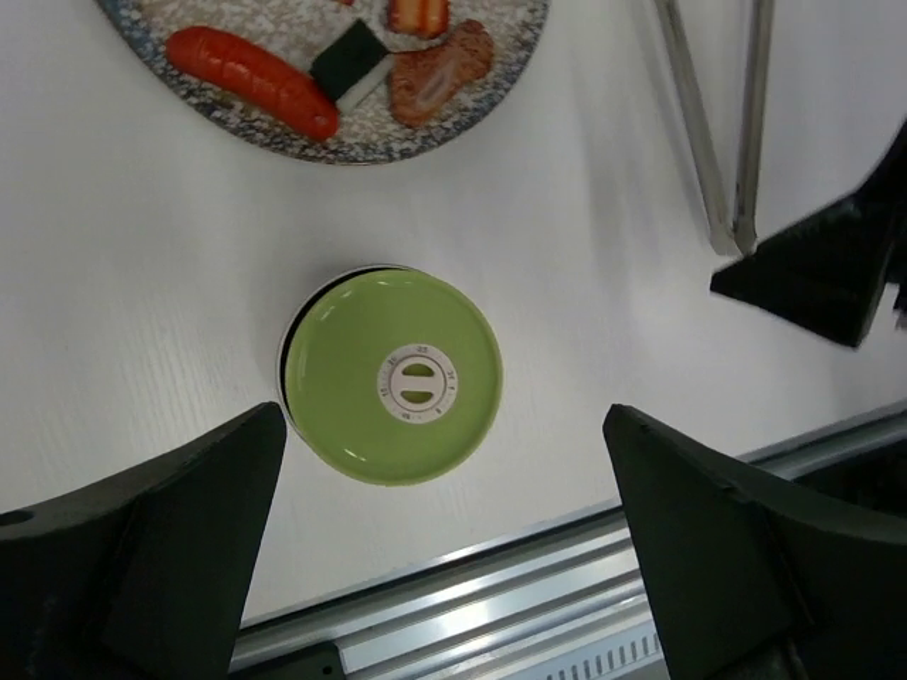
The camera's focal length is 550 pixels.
Operator: Along the approach direction, how far must the gripper still advance to reach the black-and-white roll near x=352, y=67? Use a full sentence.
Robot: Along where the gripper points, the separation between its tips and the black-and-white roll near x=352, y=67 is 0.218 m.
Operator: How far is the sausage near x=252, y=82 beyond where the jaws currently end, along the gripper axis? Use a full sentence.
Robot: Counting only the direction the gripper points, the sausage near x=252, y=82 is ahead of the jaw tips by 0.214 m.
Operator: Does the direction the gripper faces take it within 0.023 m of the black-and-white roll near x=352, y=67? Reply YES or NO.
Robot: NO
Operator: Side offset from my fingertips to the sausage near x=252, y=82? Use a full sentence.
Robot: In the left-right direction, the sausage near x=252, y=82 is displaced from the claw by 0.108 m left.
